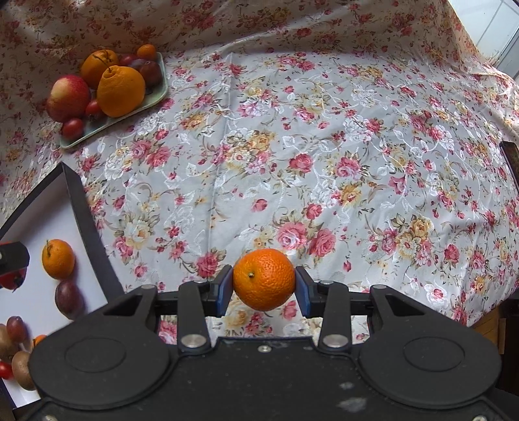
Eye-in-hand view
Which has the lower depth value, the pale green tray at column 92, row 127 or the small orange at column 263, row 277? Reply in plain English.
Between the pale green tray at column 92, row 127 and the small orange at column 263, row 277, the one more in the foreground is the small orange.
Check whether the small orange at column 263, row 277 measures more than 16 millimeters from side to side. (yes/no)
yes
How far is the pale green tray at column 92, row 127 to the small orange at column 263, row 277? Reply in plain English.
The real-world distance between the pale green tray at column 92, row 127 and the small orange at column 263, row 277 is approximately 32.0 centimeters.
